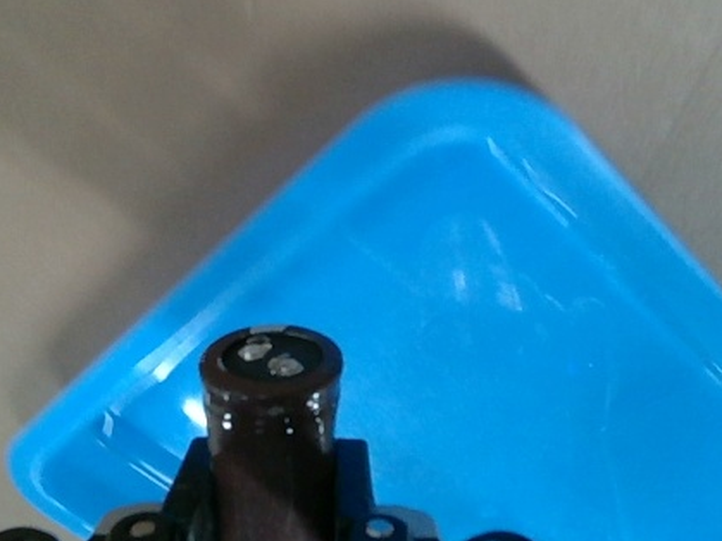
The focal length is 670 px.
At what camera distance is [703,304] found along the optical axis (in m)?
0.18

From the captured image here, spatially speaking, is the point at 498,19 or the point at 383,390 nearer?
the point at 498,19

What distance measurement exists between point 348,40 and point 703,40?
89 mm

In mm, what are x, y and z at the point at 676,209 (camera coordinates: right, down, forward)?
(90, -18, 197)

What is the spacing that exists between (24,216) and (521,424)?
193mm

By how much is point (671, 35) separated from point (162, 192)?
0.15 metres

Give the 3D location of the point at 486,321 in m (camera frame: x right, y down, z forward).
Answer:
(0.041, 0.017, 0.225)

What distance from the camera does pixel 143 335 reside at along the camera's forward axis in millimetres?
207

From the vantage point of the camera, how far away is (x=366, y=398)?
0.25m

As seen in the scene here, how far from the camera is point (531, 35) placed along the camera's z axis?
0.17m

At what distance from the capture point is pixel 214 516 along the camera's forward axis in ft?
0.47

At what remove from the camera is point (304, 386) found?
0.420 feet

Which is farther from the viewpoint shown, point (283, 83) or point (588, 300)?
point (588, 300)

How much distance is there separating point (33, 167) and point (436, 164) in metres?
0.13

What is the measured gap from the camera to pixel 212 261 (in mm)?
188

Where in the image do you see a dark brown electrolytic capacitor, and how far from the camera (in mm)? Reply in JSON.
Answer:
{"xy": [274, 474], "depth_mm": 129}

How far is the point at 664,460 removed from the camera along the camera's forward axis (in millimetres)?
254

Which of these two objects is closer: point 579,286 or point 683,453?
point 579,286
